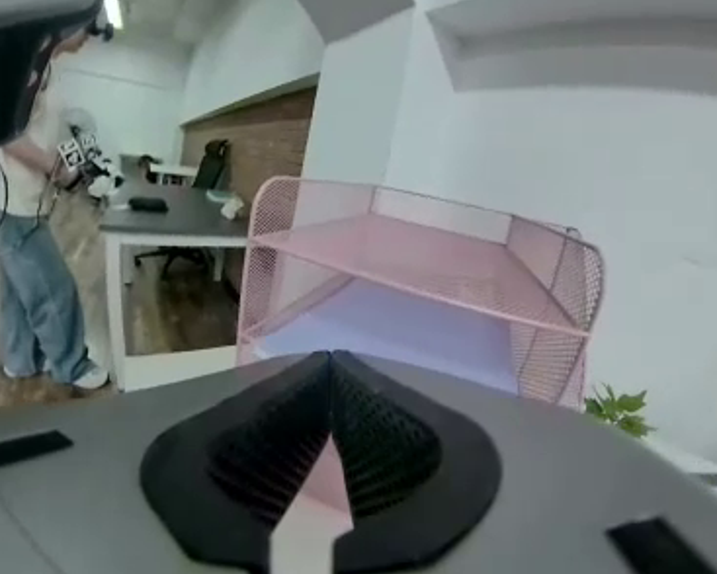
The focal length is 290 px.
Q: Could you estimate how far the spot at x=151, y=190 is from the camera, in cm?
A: Approximately 145.8 centimetres.
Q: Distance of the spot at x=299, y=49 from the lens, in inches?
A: Approximately 39.6 inches.
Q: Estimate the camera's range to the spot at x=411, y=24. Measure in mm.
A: Approximately 508 millimetres.
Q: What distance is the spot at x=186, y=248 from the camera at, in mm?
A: Approximately 2410 millimetres.
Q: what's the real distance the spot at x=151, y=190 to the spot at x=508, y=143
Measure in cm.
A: Approximately 183.8 centimetres.
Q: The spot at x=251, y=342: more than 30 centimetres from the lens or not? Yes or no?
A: No.
